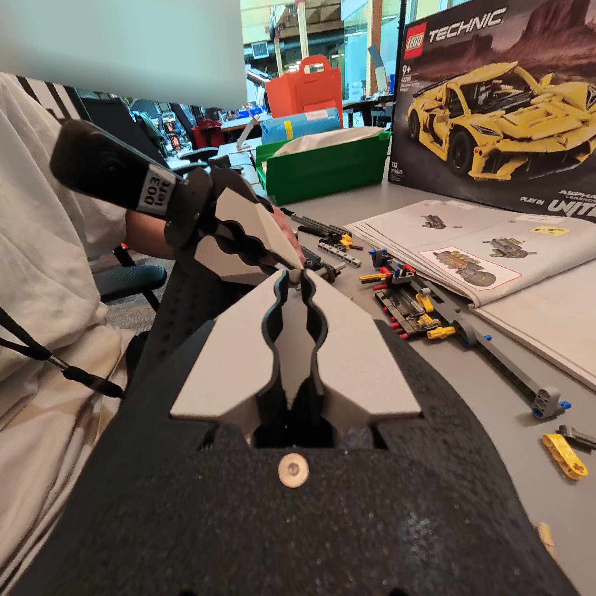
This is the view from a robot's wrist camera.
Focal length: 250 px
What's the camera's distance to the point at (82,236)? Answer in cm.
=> Depth: 32.1 cm.
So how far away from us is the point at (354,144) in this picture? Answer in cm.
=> It's 52.6 cm away.
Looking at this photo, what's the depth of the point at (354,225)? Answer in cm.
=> Somewhere near 43.9 cm.
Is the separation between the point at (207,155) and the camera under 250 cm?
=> yes
